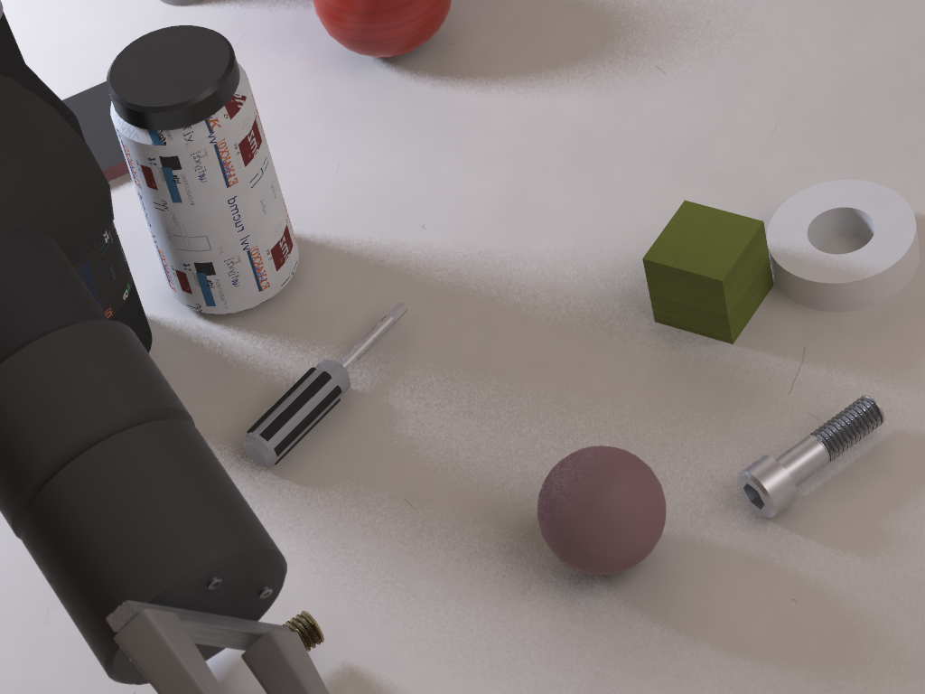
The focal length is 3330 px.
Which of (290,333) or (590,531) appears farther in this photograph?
(290,333)

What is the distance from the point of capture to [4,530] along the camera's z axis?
1559mm

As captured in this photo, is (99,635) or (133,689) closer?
(99,635)

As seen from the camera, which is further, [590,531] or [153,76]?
[153,76]

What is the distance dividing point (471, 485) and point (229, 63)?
0.746 feet

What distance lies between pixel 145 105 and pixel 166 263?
0.347ft

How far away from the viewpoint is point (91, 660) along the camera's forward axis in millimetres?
1493

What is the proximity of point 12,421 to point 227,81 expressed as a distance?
471 millimetres

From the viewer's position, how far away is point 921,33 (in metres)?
1.690

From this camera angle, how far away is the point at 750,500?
148.0 centimetres

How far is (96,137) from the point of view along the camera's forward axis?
1.736 metres

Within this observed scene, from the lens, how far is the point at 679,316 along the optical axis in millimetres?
1566

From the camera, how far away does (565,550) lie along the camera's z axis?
144.6cm

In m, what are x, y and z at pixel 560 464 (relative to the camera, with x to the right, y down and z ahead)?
(0.043, 0.051, 1.456)

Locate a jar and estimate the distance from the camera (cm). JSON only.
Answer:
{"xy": [201, 169], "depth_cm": 156.2}

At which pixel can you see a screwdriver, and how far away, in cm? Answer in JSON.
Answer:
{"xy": [309, 399], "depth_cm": 155.9}

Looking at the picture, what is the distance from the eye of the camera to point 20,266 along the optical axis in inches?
44.53

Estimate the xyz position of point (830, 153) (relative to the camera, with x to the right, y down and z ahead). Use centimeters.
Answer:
(18.1, -9.5, 164.0)

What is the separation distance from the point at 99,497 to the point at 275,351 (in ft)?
1.734
